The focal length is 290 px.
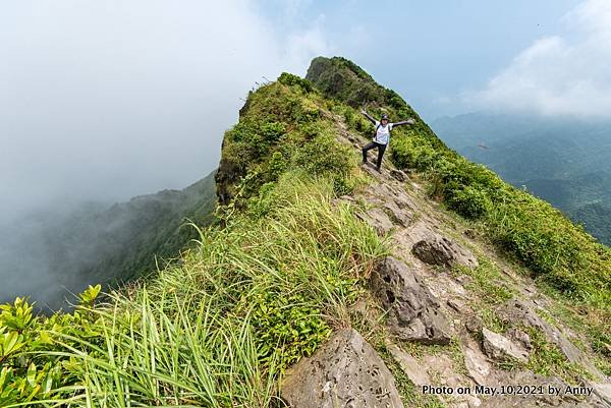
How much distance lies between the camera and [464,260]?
6535 mm

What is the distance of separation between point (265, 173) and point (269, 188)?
238 cm

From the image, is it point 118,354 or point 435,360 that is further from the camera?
point 435,360

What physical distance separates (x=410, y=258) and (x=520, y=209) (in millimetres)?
7535

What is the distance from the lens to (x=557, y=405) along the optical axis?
339 cm

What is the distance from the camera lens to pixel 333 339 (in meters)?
3.34

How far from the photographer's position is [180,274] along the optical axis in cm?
454

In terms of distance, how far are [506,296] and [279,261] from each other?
4.42 m

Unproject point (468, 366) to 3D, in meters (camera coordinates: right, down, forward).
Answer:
(2.21, 2.20, 3.98)

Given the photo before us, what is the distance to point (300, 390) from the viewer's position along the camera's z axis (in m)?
2.96

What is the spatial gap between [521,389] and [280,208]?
482 cm

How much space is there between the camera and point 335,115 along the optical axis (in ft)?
60.1

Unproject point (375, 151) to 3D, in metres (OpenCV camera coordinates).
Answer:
(3.44, -2.61, 14.52)

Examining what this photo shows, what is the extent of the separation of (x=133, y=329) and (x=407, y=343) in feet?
11.1

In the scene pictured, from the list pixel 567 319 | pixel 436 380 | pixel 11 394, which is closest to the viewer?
pixel 11 394

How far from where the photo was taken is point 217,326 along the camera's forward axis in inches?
145

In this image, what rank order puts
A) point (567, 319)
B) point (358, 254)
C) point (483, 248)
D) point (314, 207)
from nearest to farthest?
point (358, 254) → point (314, 207) → point (567, 319) → point (483, 248)

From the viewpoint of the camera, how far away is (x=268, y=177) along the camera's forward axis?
34.9ft

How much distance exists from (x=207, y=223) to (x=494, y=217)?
18841 millimetres

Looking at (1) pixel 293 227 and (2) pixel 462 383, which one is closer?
(2) pixel 462 383

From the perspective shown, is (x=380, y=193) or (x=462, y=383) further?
(x=380, y=193)

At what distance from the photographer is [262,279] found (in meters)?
4.09

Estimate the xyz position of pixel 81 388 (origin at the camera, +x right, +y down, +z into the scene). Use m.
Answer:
(-1.76, 1.45, 2.31)
